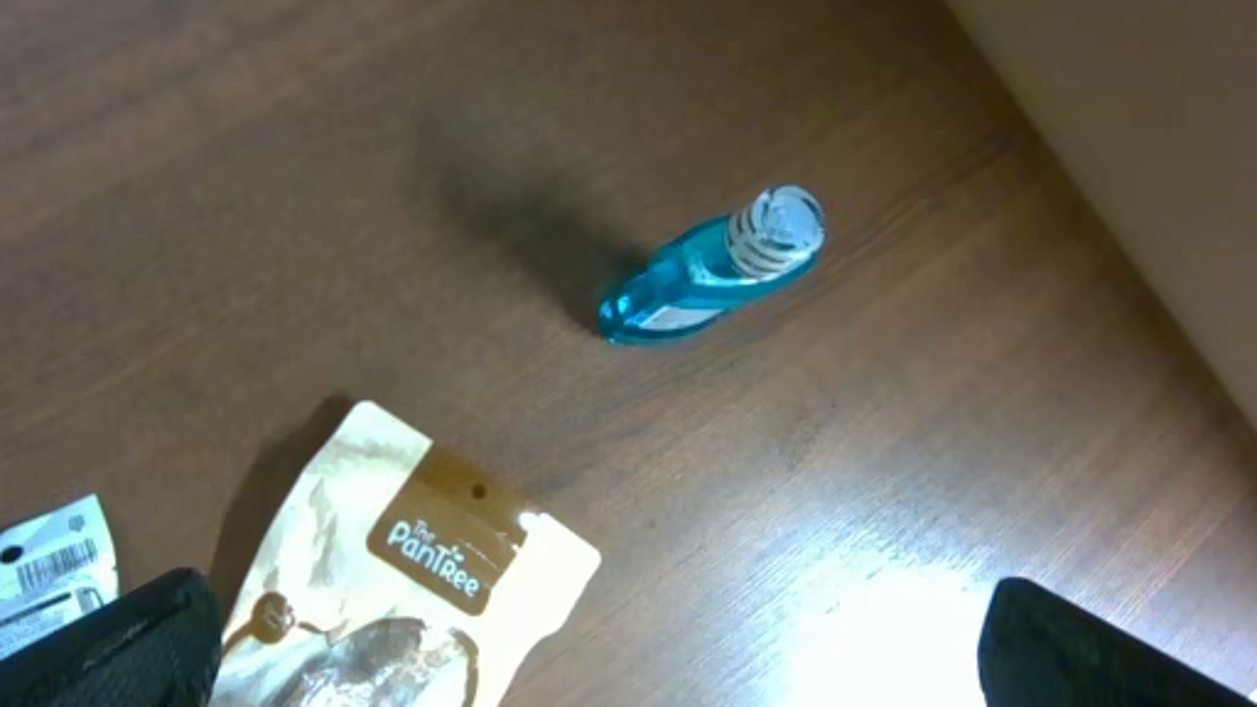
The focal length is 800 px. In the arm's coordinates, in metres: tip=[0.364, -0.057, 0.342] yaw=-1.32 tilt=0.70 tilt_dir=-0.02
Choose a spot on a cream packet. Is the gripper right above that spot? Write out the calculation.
Cream packet: at (416, 580)
Spot straight below the gripper: (458, 539)
Offset right in the picture ≈ -0.020 m
Offset up in the picture ≈ -0.020 m
Picture right, in the arm's axes = (cos(yaw), sin(yaw)) = (cos(-1.32), sin(-1.32)) = (0.248, -0.969)
Picture up, in the arm's axes = (-sin(yaw), cos(yaw)) = (0.969, 0.248)
Move = offset right · picture right + offset up · picture up = -0.020 · (0.248, -0.969) + (-0.020) · (0.969, 0.248) = (-0.024, 0.014) m
New position = tip + move = (0.364, -0.057) + (-0.024, 0.014) = (0.340, -0.043) m
Length of the move = √((-0.024)² + 0.014²) = 0.028 m
Lined up (within 0.02 m)? 0.028 ≥ 0.02, so no
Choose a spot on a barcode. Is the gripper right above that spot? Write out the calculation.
Barcode: at (50, 568)
Spot straight below the gripper: (458, 539)
Offset right in the picture ≈ -0.189 m
Offset up in the picture ≈ -0.016 m
Picture right, in the arm's axes = (cos(yaw), sin(yaw)) = (cos(-1.32), sin(-1.32)) = (0.248, -0.969)
Picture up, in the arm's axes = (-sin(yaw), cos(yaw)) = (0.969, 0.248)
Move = offset right · picture right + offset up · picture up = -0.189 · (0.248, -0.969) + (-0.016) · (0.969, 0.248) = (-0.062, 0.179) m
New position = tip + move = (0.364, -0.057) + (-0.062, 0.179) = (0.302, 0.122) m
Length of the move = √((-0.062)² + 0.179²) = 0.189 m
Lined up (within 0.02 m)? 0.189 ≥ 0.02, so no
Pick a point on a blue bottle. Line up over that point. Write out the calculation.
Blue bottle: at (747, 251)
Spot straight below the gripper: (458, 539)
Offset right in the picture ≈ 0.105 m
Offset up in the picture ≈ 0.119 m
Picture right, in the arm's axes = (cos(yaw), sin(yaw)) = (cos(-1.32), sin(-1.32)) = (0.248, -0.969)
Picture up, in the arm's axes = (-sin(yaw), cos(yaw)) = (0.969, 0.248)
Move = offset right · picture right + offset up · picture up = 0.105 · (0.248, -0.969) + 0.119 · (0.969, 0.248) = (0.141, -0.072) m
New position = tip + move = (0.364, -0.057) + (0.141, -0.072) = (0.505, -0.129) m
Length of the move = √(0.141² + (-0.072)²) = 0.158 m
Lined up to begin with (within 0.02 m)? 0.158 ≥ 0.02, so no
